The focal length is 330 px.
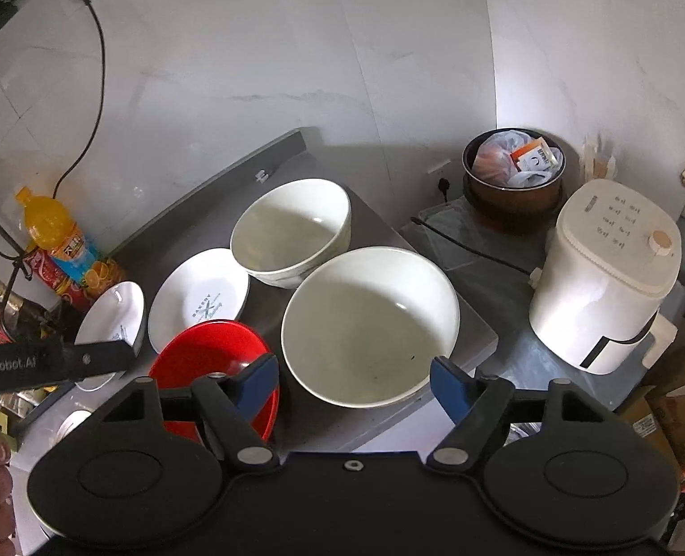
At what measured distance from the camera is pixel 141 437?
0.055 m

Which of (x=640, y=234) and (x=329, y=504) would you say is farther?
(x=640, y=234)

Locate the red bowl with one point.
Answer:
(215,356)

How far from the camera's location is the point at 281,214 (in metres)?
0.414

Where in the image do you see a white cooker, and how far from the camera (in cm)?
(608,275), 28.5 cm

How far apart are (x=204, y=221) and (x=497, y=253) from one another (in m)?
0.539

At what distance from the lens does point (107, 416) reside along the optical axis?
6.3cm

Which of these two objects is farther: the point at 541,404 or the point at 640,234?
the point at 640,234

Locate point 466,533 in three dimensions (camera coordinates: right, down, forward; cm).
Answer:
(1.8, 3.8, 3.6)

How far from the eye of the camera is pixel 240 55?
0.431 metres

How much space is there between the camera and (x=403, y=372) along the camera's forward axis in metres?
0.286

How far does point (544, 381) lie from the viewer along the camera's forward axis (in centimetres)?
46.3

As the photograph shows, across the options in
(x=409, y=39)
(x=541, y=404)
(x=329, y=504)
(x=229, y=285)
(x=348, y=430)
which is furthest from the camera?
(x=409, y=39)

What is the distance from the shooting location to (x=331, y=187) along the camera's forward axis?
1.223 feet

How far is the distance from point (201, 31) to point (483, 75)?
618mm

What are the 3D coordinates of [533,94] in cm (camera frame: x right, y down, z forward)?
(42.5, -41.8, 58.7)

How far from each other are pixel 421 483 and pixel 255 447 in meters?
0.033

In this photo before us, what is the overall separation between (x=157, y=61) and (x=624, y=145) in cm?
82.8

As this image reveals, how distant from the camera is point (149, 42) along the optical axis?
1.129ft
